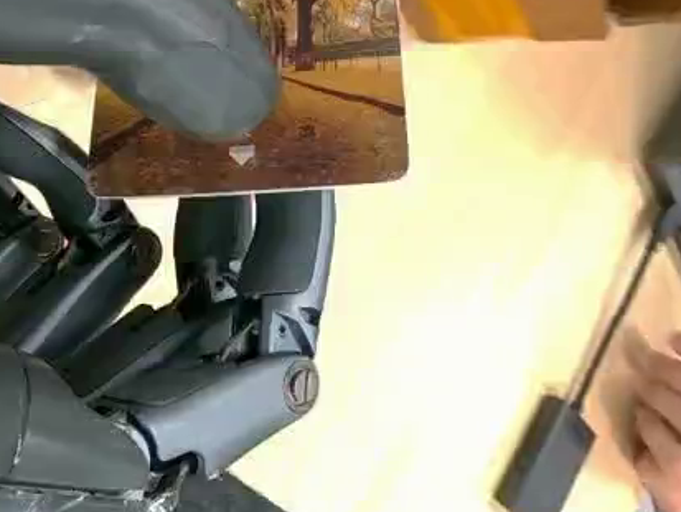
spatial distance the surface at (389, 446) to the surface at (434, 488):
2 in
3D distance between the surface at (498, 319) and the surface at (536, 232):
2 in
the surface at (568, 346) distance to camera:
18 in
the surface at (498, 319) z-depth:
16 in
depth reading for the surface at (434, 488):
15 in
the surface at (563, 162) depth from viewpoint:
17 in
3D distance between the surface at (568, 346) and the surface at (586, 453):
3 in
